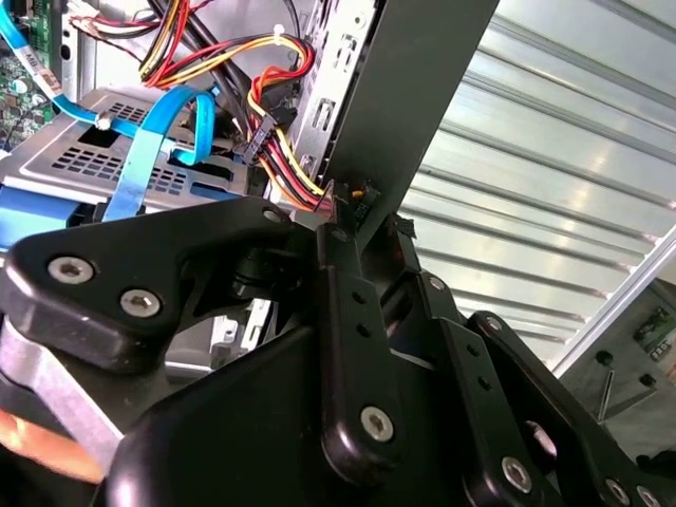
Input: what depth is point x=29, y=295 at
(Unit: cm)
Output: ~6.1 cm
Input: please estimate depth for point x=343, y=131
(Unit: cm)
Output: ~15.5 cm
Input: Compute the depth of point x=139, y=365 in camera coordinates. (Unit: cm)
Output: ~6.8 cm
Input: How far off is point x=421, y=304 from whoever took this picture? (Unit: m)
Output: ~0.118 m
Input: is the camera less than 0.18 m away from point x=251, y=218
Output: yes
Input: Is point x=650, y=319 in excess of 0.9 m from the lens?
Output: yes
